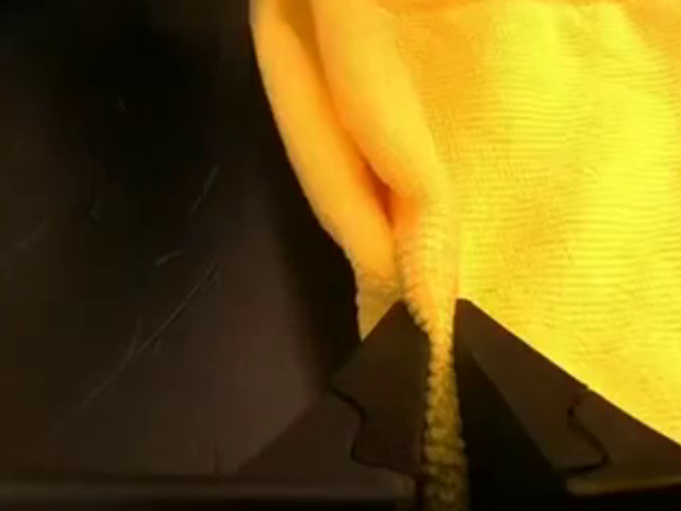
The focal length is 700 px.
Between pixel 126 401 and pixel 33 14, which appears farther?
pixel 33 14

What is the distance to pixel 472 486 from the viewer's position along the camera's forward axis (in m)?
0.09

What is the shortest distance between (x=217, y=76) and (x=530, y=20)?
8.3 centimetres

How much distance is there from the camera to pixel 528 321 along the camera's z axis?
141 millimetres

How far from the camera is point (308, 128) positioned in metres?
0.14

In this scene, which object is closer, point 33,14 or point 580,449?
point 580,449

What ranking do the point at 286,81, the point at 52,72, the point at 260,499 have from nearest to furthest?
the point at 260,499, the point at 286,81, the point at 52,72

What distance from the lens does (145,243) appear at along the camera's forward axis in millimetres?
152

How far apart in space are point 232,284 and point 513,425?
0.09 metres

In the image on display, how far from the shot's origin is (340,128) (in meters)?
0.14

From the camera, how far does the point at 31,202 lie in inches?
6.06

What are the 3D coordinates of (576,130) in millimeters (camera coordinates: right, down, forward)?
(56, -30, 164)

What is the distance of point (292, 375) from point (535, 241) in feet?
0.19

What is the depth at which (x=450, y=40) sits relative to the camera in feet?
0.57

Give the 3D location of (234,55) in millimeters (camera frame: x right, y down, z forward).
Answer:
(-28, -52, 182)

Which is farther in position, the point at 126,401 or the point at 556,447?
the point at 126,401

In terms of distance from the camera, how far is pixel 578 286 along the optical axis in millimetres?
145

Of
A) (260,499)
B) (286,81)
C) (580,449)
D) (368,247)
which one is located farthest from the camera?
(286,81)

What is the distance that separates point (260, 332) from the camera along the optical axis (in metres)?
0.14

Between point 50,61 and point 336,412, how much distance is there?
0.463 ft

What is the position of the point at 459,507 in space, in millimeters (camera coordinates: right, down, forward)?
(15, 33, 92)

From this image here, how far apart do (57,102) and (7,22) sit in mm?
31

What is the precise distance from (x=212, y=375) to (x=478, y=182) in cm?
7.0
